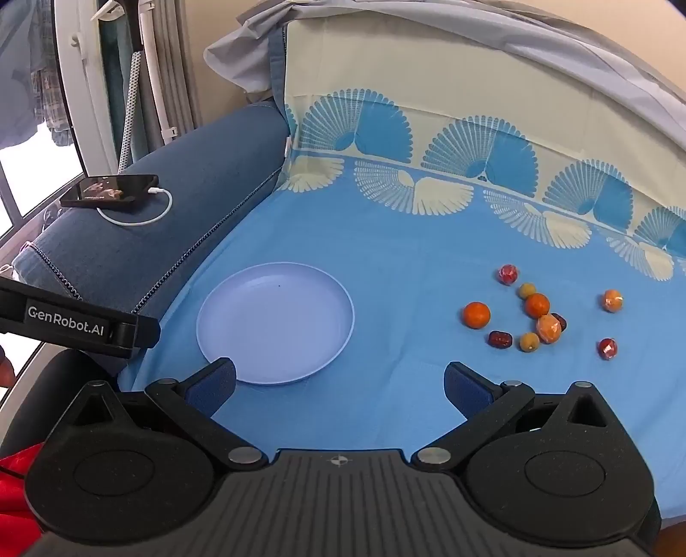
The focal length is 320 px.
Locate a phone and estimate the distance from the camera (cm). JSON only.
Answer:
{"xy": [112, 191], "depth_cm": 34.5}

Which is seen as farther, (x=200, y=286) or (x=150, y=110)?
(x=150, y=110)

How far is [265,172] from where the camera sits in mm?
632

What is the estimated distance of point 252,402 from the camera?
32.6cm

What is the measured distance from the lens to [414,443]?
293 mm

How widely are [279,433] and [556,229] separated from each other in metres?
0.652

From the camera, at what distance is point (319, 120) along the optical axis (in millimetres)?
664

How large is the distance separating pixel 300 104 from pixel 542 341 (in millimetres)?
688

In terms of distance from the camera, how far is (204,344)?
357 mm

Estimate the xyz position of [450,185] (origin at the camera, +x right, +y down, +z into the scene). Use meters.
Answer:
(0.245, -0.229, 0.661)

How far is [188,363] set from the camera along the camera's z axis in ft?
1.161

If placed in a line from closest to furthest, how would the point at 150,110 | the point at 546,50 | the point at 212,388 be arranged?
the point at 212,388 < the point at 546,50 < the point at 150,110

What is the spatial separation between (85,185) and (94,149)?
74.4 cm

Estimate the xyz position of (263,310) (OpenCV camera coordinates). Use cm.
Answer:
(-10.3, 3.0, 41.8)

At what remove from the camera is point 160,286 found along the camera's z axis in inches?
15.49

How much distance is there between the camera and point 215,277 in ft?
1.500

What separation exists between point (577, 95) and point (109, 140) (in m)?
1.364

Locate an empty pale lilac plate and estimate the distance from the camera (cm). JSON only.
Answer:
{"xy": [275, 326], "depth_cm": 40.2}

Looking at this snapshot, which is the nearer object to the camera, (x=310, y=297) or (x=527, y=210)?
(x=310, y=297)
